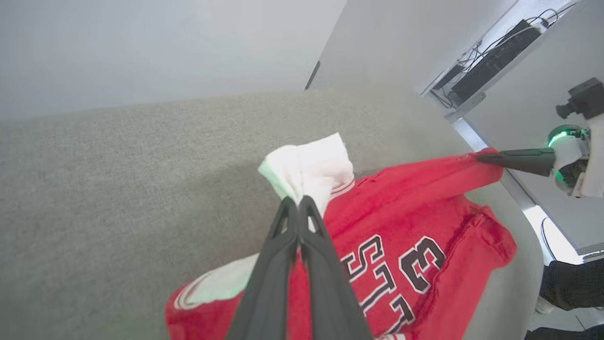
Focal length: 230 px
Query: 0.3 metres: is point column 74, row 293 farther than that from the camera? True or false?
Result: false
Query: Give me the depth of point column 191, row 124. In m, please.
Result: 0.275
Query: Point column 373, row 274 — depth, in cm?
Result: 24.4
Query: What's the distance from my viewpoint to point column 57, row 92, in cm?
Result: 33.3
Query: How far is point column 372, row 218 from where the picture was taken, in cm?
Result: 27.9
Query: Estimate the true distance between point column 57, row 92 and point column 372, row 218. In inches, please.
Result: 19.3
